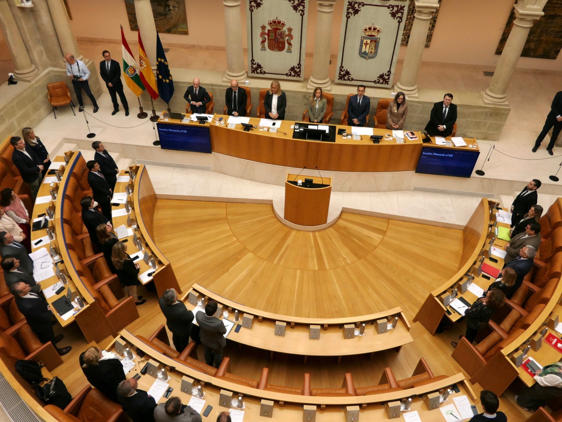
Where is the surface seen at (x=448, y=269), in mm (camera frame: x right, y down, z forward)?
(2929, 1027, 7305)

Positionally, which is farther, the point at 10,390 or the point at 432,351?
the point at 432,351

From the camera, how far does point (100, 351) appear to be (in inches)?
173

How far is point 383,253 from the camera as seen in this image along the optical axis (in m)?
7.64

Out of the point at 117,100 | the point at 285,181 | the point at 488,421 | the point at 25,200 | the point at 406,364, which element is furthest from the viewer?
the point at 117,100

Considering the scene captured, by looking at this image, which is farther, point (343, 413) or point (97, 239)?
point (97, 239)

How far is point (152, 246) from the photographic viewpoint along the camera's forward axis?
6.41 metres

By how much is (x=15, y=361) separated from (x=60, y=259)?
1.62 metres

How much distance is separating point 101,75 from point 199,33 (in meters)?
3.94

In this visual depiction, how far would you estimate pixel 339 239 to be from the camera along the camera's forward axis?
26.0 ft

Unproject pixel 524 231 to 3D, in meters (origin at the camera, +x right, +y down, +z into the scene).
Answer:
(3.63, 0.31, 6.23)

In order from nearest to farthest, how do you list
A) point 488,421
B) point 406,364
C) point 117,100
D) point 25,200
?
point 488,421
point 406,364
point 25,200
point 117,100

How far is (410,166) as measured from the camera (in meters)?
8.49

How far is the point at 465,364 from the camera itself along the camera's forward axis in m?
5.51

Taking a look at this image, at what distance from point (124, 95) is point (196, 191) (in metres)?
3.30

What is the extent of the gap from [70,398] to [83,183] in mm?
4162

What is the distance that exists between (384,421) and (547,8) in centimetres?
1105

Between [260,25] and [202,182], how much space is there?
3802 mm

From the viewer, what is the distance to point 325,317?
6.45m

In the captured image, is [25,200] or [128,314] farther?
[25,200]

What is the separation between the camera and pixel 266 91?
9.41m

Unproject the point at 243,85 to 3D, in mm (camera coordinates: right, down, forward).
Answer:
(-877, -2956, 9875)

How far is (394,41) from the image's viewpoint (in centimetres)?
921
